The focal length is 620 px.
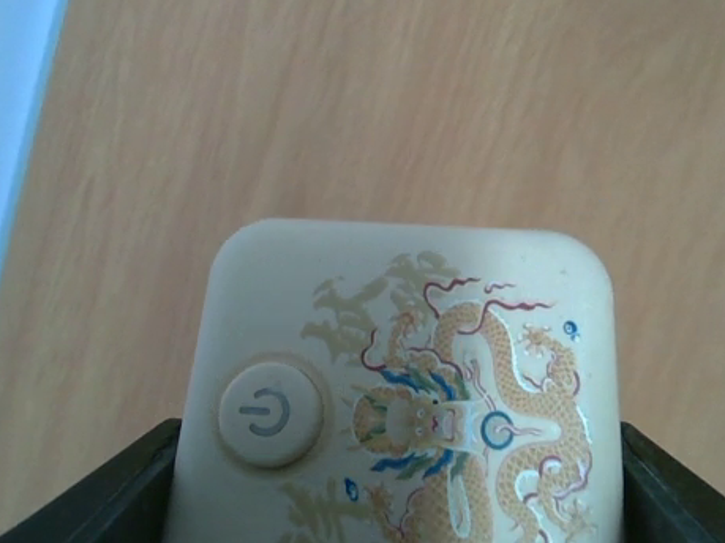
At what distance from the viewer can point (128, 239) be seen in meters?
0.370

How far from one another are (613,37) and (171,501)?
23.6cm

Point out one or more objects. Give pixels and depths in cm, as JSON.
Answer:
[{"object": "cream plug", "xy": [397, 430], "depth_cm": 8.0}]

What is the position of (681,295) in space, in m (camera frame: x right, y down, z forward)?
(0.120, 0.009, 0.226)

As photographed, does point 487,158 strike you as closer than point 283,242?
No

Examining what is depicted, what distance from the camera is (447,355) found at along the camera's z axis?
8.2 centimetres

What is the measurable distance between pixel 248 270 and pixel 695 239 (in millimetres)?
194

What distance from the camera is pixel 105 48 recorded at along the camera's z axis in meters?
0.387

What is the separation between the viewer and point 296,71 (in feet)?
1.034

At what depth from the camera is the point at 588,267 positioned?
8.7cm

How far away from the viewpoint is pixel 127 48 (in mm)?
378

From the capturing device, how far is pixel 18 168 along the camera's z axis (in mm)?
448

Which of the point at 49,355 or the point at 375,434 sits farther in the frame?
the point at 49,355

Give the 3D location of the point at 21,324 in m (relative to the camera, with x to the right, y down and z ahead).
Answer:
(-0.223, 0.034, 0.415)

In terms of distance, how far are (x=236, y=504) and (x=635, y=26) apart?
236 millimetres

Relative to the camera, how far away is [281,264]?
9.1cm

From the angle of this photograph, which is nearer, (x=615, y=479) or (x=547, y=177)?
(x=615, y=479)

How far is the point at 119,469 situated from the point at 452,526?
0.041 metres
